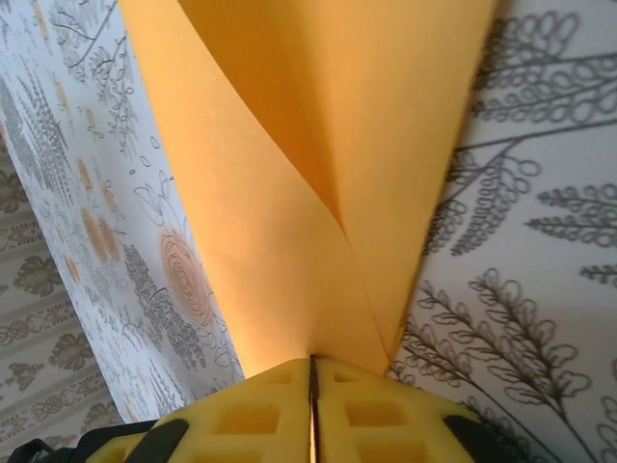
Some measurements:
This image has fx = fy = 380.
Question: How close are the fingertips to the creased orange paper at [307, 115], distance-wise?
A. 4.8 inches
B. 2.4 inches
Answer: B. 2.4 inches

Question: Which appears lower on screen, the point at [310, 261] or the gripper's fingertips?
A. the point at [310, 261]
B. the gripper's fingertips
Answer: B. the gripper's fingertips

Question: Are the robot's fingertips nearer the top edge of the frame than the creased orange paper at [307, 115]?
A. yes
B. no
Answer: B. no

